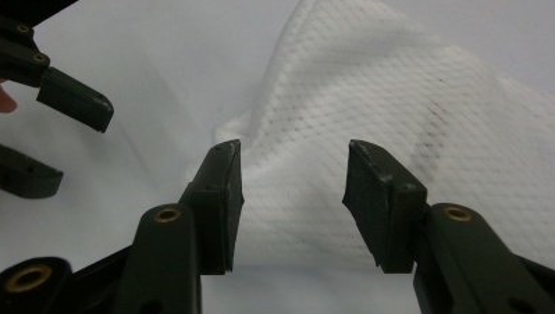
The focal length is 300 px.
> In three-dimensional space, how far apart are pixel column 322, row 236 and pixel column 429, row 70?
Approx. 14.0 centimetres
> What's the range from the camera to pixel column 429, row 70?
Approx. 21.2 centimetres
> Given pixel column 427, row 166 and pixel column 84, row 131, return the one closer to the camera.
Pixel column 427, row 166
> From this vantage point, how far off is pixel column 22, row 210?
Approx. 21.6 centimetres
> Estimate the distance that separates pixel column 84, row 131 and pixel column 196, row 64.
Approx. 10.5 centimetres
